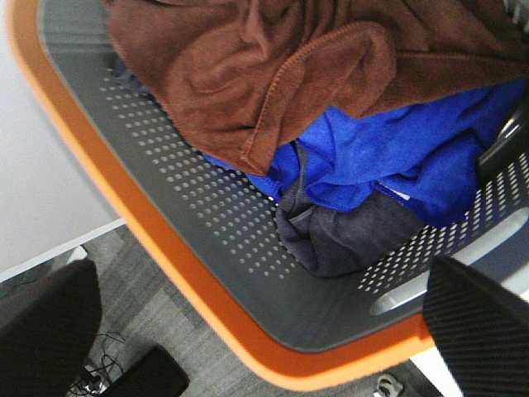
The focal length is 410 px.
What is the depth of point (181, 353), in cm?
176.6
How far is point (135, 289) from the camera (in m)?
1.811
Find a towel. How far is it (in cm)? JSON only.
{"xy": [249, 74], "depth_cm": 34.4}
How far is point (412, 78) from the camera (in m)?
0.289
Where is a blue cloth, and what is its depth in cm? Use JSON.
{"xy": [397, 158], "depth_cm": 30.4}
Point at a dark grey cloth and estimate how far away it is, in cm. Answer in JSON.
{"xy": [347, 236], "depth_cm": 35.1}
